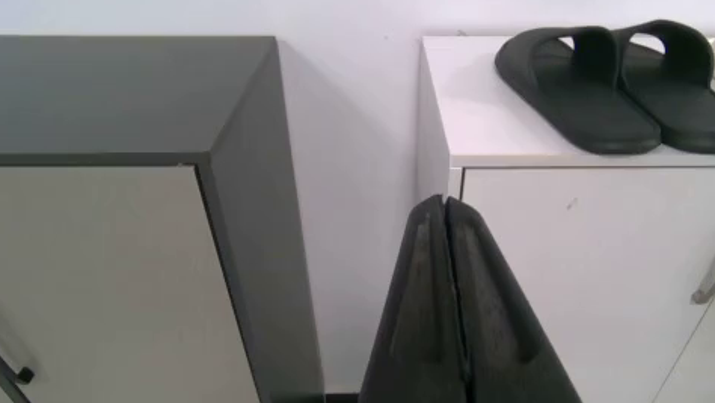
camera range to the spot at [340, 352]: 101.5 cm
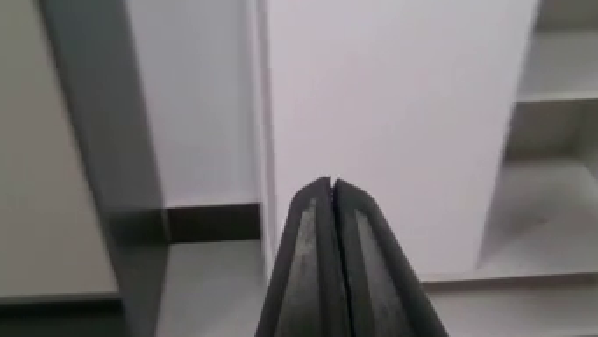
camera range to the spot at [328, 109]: 62.4 cm
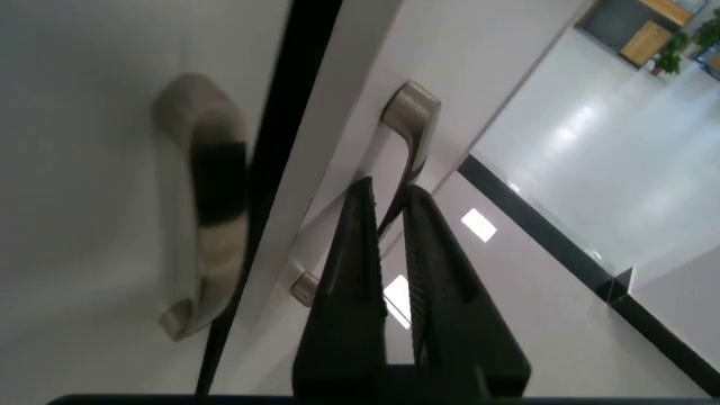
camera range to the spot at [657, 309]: 118.0 cm
